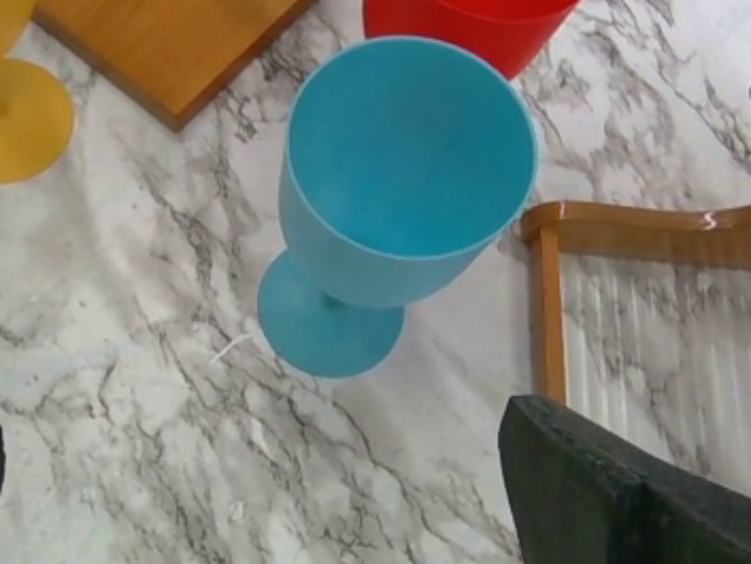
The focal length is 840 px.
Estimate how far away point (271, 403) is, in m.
0.41
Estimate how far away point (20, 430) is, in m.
0.39
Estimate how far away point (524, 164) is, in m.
0.28
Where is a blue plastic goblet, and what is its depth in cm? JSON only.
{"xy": [411, 145], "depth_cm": 32.1}
